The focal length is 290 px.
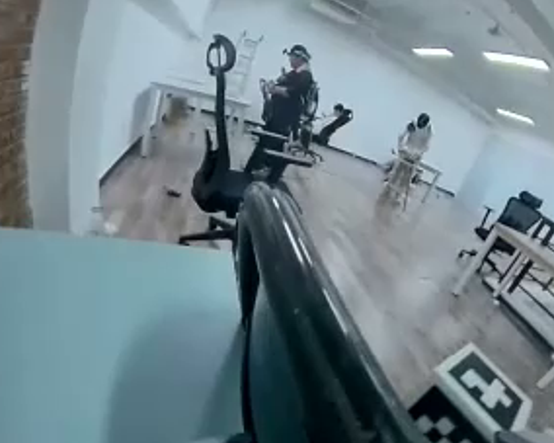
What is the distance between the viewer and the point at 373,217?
3696 millimetres

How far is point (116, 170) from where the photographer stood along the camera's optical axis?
292.1 cm

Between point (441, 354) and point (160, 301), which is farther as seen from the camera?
point (441, 354)

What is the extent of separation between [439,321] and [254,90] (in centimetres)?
692.3

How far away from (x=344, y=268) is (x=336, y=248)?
0.321 meters

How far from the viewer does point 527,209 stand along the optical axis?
3.020 m

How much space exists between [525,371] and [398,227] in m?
2.410

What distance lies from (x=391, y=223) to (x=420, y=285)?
4.777 ft

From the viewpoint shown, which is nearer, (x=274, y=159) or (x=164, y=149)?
(x=274, y=159)

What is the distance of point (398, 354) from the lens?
1525 mm

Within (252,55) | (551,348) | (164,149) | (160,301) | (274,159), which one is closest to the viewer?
(160,301)

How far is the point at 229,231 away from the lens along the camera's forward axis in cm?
195.8

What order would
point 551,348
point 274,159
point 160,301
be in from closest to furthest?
point 160,301
point 274,159
point 551,348

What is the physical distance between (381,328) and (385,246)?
138.8 centimetres

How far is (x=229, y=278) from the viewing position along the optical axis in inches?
18.68

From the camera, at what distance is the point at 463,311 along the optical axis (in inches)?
83.75

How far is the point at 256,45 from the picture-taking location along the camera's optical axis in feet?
22.543

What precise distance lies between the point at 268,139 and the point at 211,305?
1.794 meters

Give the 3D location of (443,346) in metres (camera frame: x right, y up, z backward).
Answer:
(1.108, -0.836, -1.651)

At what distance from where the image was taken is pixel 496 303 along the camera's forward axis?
240.7 cm

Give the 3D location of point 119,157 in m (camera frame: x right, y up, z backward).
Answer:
(-1.568, 0.667, -3.043)

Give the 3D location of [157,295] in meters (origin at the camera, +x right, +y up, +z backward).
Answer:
(-0.168, -0.095, -0.409)

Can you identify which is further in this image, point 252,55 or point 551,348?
point 252,55
